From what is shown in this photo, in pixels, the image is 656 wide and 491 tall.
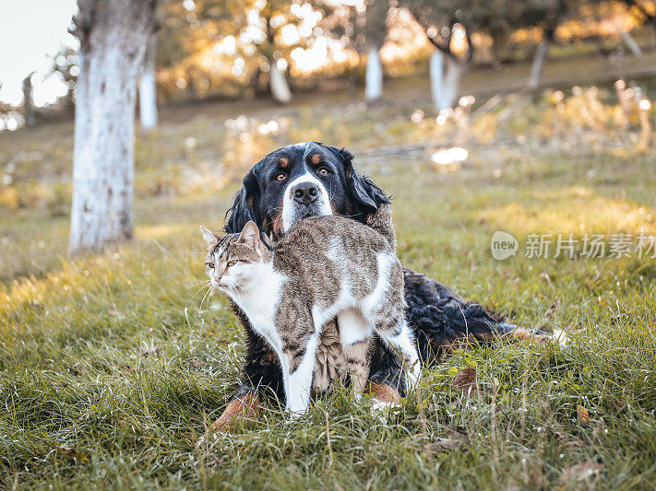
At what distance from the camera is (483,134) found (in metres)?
13.1

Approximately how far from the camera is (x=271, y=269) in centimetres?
229

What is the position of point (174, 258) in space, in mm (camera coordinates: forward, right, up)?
(5167, -1687, -143)

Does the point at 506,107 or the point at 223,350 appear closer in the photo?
the point at 223,350

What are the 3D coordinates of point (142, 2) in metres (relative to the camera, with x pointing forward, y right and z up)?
(6.30, -2.49, 3.27)

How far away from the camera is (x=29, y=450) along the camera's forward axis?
2.31m

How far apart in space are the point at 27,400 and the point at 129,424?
0.89 meters

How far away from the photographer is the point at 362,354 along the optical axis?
2.49 meters

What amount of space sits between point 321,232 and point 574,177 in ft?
27.0

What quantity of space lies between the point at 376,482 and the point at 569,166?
9639 mm

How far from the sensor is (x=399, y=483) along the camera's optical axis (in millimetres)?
1817

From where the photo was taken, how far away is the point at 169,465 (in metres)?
2.10

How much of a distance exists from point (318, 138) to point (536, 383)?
14.3 metres

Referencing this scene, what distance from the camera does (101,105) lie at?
6256 mm

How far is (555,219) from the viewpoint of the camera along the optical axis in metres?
5.86

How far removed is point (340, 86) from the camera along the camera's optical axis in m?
37.2

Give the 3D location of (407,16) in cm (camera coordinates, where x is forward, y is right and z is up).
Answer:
(2318, 391, 1133)

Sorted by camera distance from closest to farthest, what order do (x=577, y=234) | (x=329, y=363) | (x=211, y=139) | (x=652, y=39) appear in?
1. (x=329, y=363)
2. (x=577, y=234)
3. (x=211, y=139)
4. (x=652, y=39)

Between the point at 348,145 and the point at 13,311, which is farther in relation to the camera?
the point at 348,145

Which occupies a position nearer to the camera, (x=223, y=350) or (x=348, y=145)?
(x=223, y=350)

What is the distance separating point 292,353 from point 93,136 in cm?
540

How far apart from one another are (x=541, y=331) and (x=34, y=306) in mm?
4277

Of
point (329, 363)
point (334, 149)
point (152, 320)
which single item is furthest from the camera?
point (152, 320)
